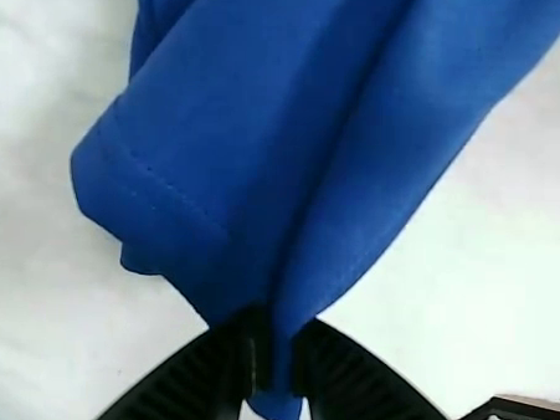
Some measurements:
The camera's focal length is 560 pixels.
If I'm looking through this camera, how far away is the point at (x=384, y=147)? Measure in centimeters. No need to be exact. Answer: 13 centimeters
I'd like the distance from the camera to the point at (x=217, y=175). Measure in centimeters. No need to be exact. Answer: 14 centimeters
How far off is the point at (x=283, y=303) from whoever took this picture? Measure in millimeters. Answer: 137 millimeters
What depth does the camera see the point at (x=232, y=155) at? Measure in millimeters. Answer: 144 millimeters
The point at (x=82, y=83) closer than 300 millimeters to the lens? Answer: Yes
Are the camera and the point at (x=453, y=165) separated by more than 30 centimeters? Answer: No
